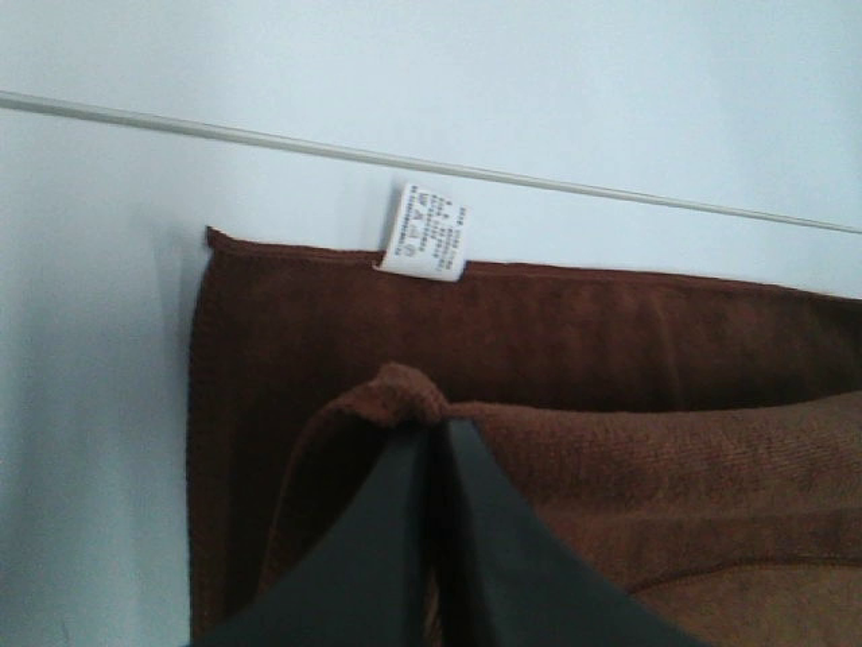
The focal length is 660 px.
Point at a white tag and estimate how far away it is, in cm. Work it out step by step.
Pixel: (424, 232)
Edges: (419, 276), (440, 195)
Size in the image = √((440 − 419)² + (276 − 195)²) = 84 px
Physical size ≈ 2.9 cm
Depth = focal length × physical size / size in the image = 660 × 2.9 / 84 = 22.8 cm
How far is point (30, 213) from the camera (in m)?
0.165
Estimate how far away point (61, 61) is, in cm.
17.8
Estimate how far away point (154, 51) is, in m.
0.192
